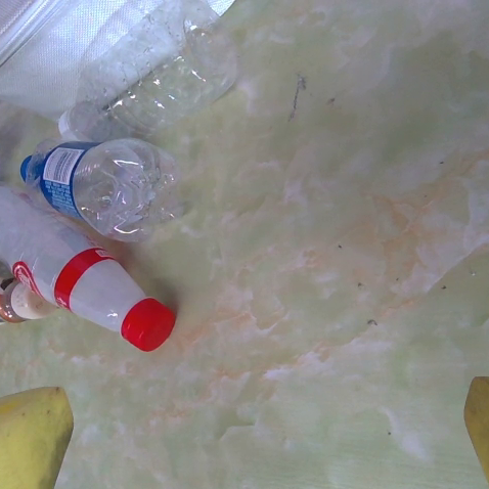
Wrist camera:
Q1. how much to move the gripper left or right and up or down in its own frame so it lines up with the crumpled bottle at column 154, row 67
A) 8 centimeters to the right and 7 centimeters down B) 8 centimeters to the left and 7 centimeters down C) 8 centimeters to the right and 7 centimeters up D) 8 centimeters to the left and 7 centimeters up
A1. D) 8 centimeters to the left and 7 centimeters up

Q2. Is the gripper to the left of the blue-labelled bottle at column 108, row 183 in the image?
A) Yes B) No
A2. B) No

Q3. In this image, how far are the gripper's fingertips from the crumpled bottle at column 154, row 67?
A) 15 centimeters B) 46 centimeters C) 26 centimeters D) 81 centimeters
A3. C) 26 centimeters

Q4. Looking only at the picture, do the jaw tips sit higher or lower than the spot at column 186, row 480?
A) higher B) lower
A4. A) higher

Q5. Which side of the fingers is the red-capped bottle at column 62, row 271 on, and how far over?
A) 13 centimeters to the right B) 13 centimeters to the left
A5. B) 13 centimeters to the left

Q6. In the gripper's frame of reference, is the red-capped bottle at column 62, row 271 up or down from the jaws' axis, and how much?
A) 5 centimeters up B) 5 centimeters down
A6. B) 5 centimeters down

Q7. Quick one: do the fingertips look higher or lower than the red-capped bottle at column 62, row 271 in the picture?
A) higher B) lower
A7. B) lower

